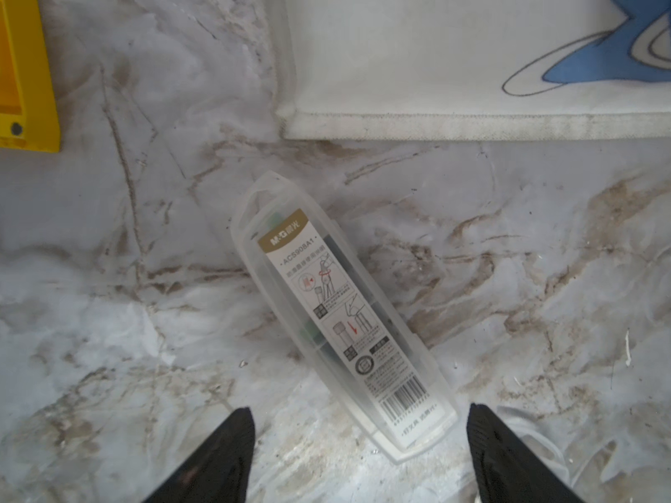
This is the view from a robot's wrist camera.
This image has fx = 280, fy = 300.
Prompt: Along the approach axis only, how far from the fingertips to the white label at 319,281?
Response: 4.9 cm

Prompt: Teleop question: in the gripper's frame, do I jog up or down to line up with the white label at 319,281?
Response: up

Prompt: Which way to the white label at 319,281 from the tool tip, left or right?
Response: left

